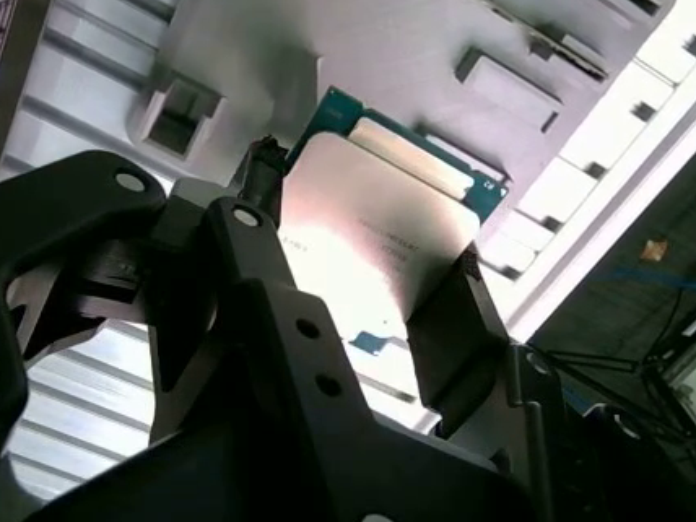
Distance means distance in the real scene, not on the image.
Q: Distance from the point at (330,186) to the point at (356,67)?
A: 21.1 cm
Q: i need the depth for the point at (173,204)
A: 11.5 cm
Q: Determine whether the point at (192,504) is located at a distance greater than 9.3 cm from the camera. (Y/N)
A: N
Q: Does the point at (330,186) fall at a range of less than 5.8 cm from the camera? (Y/N)
A: N
Q: Give me the range from the camera to the point at (356,67).
A: 33.8 cm
Q: I'd like the distance from the camera to the point at (591,451).
A: 9.9 cm
Q: Which of the point at (4,121) and the point at (582,480) is at the front, depth-wise?
A: the point at (582,480)
